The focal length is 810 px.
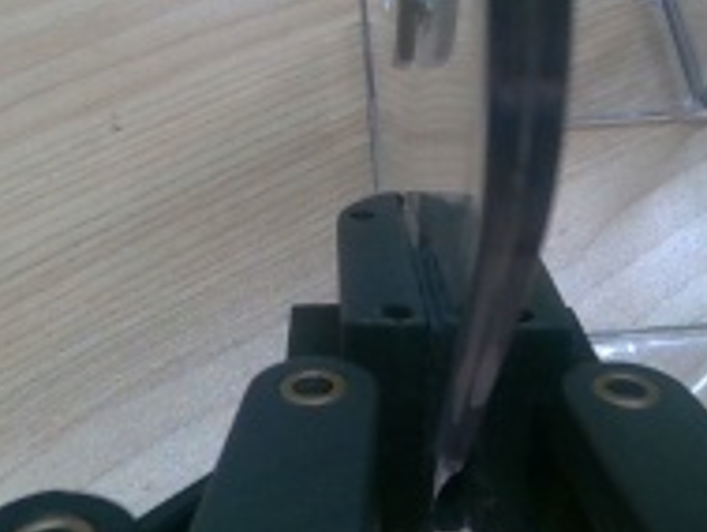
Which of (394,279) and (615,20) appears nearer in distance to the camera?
(394,279)

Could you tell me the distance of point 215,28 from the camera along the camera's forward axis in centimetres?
21.6

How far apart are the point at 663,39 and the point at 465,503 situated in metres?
0.16

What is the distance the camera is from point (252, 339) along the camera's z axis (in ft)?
0.58

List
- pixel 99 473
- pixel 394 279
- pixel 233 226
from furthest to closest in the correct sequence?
pixel 233 226, pixel 99 473, pixel 394 279

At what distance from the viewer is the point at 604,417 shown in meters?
0.07

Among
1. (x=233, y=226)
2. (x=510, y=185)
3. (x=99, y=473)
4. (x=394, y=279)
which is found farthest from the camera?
(x=233, y=226)

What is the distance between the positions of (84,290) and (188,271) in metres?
0.02

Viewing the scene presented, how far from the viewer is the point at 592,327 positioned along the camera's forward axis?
0.17 m

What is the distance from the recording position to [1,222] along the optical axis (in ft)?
0.63

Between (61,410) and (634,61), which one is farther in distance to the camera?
(634,61)

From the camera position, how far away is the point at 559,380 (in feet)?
0.27

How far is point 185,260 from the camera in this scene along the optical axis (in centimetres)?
18.5

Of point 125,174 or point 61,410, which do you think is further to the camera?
point 125,174

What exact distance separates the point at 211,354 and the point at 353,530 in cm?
11.8

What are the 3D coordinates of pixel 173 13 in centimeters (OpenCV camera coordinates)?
(-4.8, -6.8, 22.0)

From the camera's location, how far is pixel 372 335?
8.7cm

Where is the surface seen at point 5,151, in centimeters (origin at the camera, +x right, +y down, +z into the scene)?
(-8.5, -2.8, 20.1)

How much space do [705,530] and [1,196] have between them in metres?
0.18

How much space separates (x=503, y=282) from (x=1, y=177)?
0.16 meters

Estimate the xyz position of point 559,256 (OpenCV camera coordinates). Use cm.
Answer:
(4.6, -0.2, 18.2)

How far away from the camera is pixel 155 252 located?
0.610 ft

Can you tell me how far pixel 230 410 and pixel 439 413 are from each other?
0.09 m
